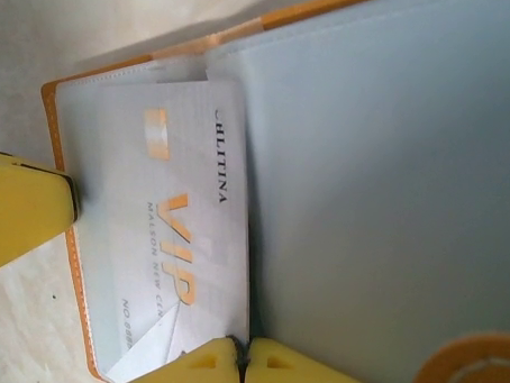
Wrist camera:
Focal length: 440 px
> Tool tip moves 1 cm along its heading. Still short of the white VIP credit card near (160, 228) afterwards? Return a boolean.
True
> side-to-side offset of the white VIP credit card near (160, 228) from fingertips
Around 2.1 cm left.
